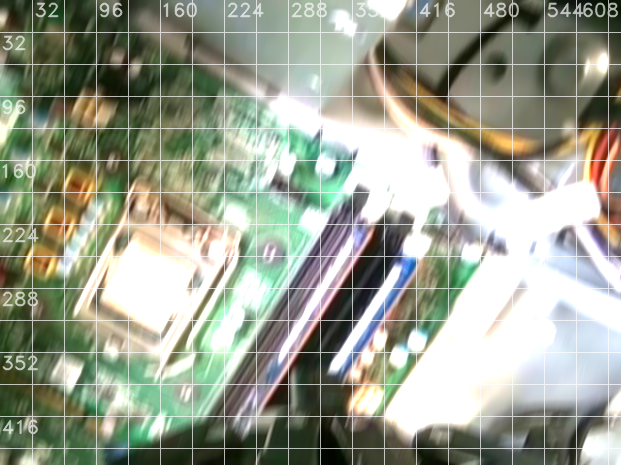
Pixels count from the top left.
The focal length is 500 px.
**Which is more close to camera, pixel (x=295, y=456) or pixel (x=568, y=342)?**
pixel (x=295, y=456)

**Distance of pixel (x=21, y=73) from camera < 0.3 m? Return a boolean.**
True

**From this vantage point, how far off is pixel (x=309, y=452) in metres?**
0.103

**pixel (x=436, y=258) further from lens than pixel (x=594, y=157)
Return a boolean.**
True

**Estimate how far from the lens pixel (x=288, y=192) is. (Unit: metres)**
0.198

